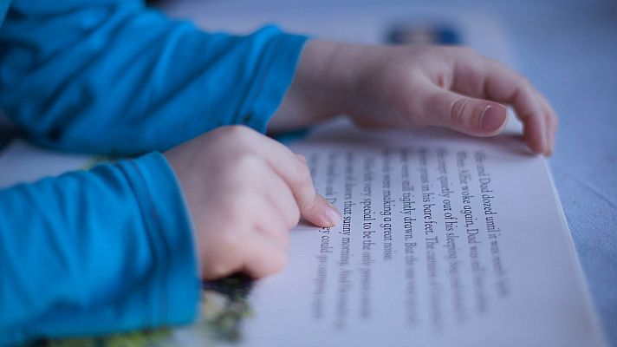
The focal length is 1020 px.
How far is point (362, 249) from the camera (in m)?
0.477
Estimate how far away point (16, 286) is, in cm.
42.7
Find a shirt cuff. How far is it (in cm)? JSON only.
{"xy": [167, 239], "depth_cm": 44.3}
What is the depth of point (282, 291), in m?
0.457
